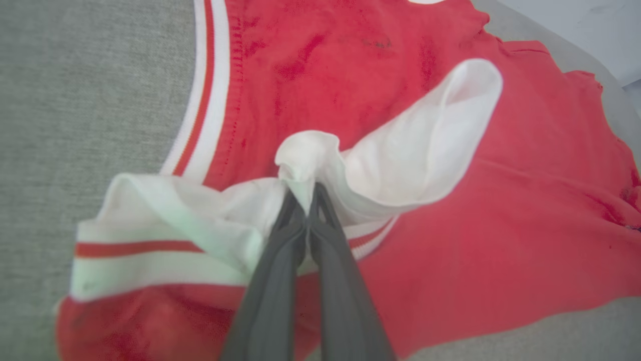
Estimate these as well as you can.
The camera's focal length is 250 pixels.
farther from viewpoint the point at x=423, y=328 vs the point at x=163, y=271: point at x=423, y=328
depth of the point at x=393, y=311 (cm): 10.9
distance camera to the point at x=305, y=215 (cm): 8.5
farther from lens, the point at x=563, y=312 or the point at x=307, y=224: point at x=563, y=312
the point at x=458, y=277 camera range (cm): 12.4
